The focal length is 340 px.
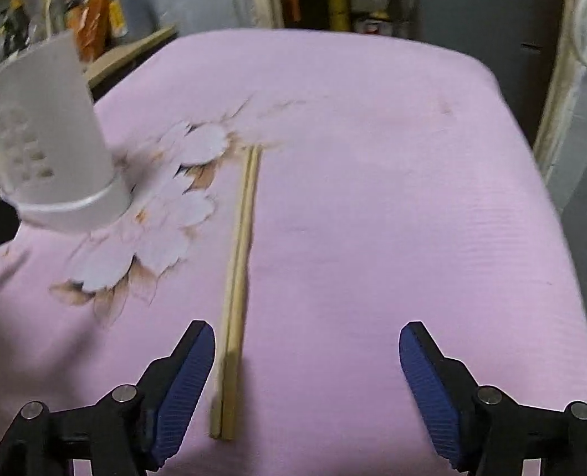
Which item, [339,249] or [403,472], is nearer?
[403,472]

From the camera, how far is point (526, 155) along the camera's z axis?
8.15 inches

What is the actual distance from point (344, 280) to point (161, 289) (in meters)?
0.095

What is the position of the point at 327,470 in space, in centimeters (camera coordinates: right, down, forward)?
(1.2, 8.5, 10.3)

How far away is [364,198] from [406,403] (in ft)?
0.373

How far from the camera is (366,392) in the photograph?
0.121m

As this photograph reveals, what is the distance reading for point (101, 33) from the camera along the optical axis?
1.987 feet

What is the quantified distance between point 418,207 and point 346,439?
12.5 centimetres

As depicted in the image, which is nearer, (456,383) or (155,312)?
(456,383)

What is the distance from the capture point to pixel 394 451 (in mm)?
104

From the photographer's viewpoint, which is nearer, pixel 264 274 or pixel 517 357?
pixel 517 357

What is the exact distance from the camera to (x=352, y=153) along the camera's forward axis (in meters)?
0.220

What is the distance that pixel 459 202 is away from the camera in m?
0.177

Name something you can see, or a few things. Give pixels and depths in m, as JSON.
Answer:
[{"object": "caddy", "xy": [45, 145], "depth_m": 0.165}]

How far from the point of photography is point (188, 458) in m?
0.110

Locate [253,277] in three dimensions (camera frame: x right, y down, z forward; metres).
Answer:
(-0.020, 0.019, 0.166)

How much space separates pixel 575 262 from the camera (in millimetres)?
667

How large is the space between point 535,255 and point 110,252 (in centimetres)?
24.3
